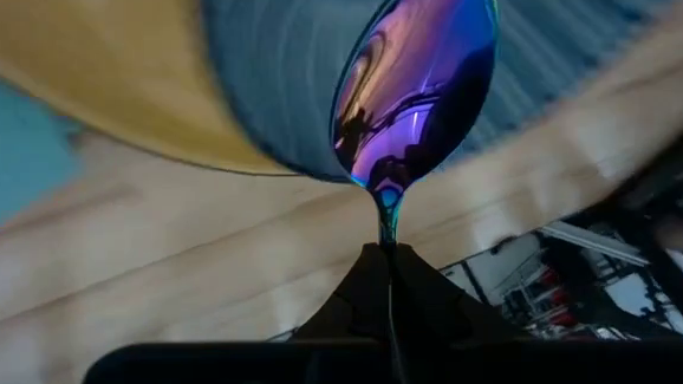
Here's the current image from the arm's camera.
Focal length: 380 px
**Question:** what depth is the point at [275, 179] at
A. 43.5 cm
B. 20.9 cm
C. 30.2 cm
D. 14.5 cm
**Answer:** B. 20.9 cm

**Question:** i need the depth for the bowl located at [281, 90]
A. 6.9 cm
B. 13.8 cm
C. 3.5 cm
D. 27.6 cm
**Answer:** B. 13.8 cm

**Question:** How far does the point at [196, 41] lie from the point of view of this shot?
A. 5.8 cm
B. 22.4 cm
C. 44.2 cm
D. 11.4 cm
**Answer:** D. 11.4 cm

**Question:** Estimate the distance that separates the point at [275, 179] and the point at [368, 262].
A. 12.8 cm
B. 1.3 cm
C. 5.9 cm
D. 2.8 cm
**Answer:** A. 12.8 cm

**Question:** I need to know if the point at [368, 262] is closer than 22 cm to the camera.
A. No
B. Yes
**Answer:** B. Yes

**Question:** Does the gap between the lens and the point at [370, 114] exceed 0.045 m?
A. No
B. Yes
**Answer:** B. Yes

